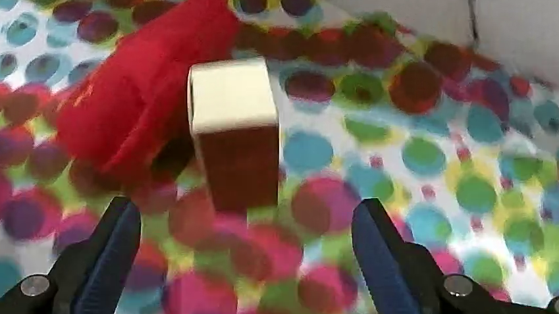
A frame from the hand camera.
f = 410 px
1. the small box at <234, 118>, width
1.1 inches
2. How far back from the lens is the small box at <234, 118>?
5.1 inches
